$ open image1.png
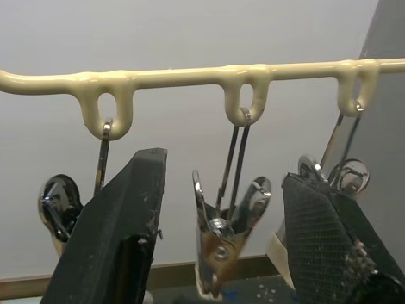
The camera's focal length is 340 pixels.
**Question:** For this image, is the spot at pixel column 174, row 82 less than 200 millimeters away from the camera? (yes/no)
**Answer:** Yes

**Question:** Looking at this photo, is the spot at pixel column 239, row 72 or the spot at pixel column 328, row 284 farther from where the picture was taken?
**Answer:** The spot at pixel column 239, row 72

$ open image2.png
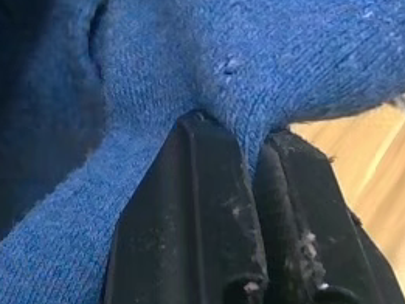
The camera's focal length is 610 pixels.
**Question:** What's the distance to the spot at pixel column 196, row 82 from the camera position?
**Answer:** 98 millimeters

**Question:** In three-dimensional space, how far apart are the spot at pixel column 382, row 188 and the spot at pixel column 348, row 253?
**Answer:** 349 millimeters

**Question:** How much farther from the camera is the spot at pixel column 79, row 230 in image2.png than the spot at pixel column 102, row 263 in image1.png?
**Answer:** 27 millimeters

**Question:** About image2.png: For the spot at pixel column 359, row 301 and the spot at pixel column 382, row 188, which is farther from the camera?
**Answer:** The spot at pixel column 382, row 188

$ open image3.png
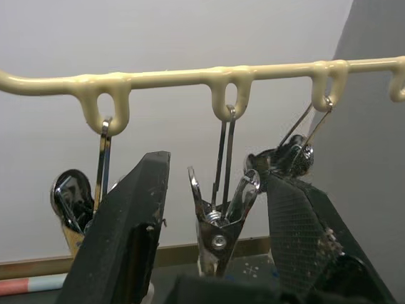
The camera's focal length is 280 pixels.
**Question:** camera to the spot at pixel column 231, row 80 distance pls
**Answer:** 141 millimeters

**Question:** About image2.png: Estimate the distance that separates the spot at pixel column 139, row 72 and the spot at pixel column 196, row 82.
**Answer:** 17 millimeters

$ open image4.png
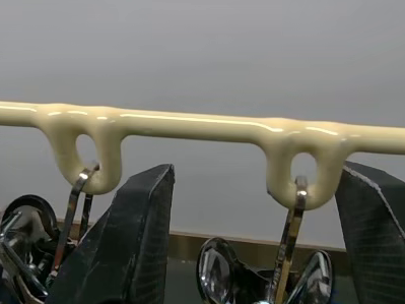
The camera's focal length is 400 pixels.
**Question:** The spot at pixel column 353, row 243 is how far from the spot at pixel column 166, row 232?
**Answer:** 46 millimeters

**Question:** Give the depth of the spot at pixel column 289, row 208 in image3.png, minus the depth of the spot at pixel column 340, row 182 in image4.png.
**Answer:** -21 millimeters

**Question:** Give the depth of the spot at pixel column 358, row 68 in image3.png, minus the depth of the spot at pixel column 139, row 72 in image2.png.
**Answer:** 29 millimeters

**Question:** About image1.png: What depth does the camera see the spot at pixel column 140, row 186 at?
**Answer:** 78 millimeters

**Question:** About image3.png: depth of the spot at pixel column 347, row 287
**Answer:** 64 millimeters

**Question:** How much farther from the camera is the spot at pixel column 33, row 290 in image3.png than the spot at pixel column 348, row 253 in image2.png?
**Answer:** 666 millimeters

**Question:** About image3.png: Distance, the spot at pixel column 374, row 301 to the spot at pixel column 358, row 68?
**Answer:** 115 millimeters

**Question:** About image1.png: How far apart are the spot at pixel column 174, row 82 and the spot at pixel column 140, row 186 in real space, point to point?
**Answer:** 73 millimeters

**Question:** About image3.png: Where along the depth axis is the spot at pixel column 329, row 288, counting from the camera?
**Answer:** 65 millimeters

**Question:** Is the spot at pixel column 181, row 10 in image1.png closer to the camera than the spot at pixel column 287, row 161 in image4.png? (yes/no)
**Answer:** No

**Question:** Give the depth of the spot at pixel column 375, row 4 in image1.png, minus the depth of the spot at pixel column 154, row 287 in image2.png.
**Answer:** 594 millimeters

